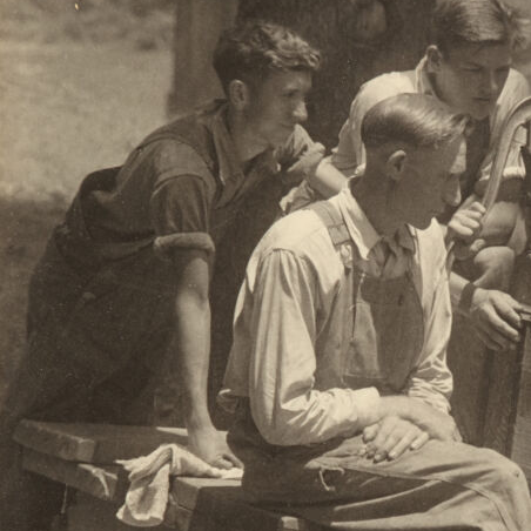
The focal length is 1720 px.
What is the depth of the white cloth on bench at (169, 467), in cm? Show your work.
Edges: (116, 517), (241, 468)
Actual size ≈ 38.0 cm
Size in the image = √((241 - 116)² + (517 - 468)²) = 134 px
Depth = focal length × actual size / size in the image = 1720 × 38.0 / 134 = 487.8 cm
